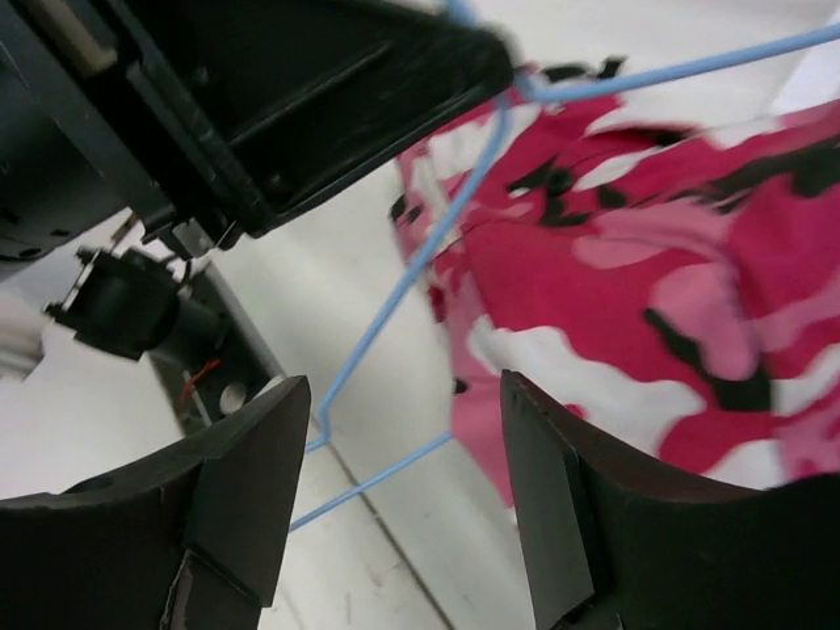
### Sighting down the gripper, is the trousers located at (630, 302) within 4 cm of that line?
No

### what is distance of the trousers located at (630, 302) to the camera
20.4 cm.

